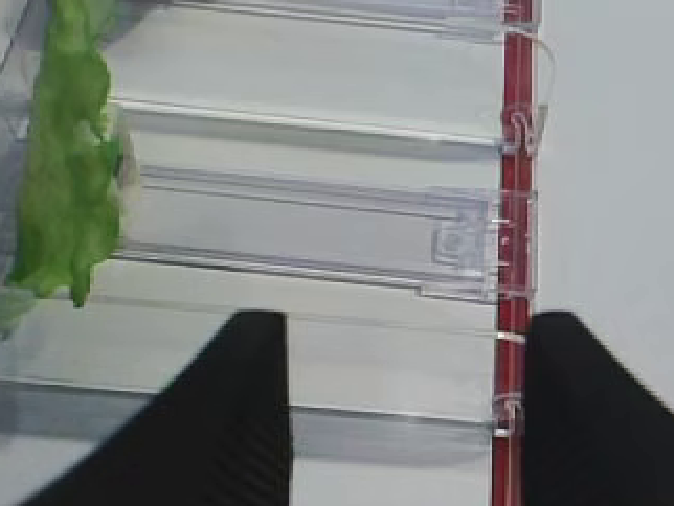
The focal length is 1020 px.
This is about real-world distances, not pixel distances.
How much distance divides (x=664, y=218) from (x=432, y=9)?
12.3 cm

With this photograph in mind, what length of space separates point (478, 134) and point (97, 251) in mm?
160

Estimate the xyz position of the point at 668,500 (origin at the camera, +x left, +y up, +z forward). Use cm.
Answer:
(-2.5, -1.8, 7.7)

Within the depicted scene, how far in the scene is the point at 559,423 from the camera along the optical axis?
3.91 inches

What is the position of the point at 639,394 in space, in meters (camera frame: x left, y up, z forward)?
(-0.028, -0.013, 0.096)

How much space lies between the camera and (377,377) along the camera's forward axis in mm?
312

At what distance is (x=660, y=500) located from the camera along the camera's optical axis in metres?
0.08

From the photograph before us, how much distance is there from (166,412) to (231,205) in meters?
0.25

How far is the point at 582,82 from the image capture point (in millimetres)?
374

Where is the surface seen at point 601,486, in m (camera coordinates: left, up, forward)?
(-0.021, -0.019, 0.083)

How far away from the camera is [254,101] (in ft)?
1.21

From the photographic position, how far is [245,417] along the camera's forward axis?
0.10m

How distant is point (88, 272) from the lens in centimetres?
25.2

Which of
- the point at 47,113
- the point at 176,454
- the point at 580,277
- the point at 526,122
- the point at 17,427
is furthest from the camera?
the point at 526,122

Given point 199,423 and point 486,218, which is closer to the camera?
point 199,423

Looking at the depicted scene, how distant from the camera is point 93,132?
242 millimetres

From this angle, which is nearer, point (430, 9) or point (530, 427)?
point (530, 427)

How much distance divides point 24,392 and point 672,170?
223mm

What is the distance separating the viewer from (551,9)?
39.4 centimetres

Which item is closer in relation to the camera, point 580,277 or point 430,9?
point 580,277

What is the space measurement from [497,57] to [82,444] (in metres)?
0.20

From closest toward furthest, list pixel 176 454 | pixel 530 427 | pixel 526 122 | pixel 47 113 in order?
pixel 176 454 → pixel 530 427 → pixel 47 113 → pixel 526 122

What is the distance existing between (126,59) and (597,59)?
176 millimetres
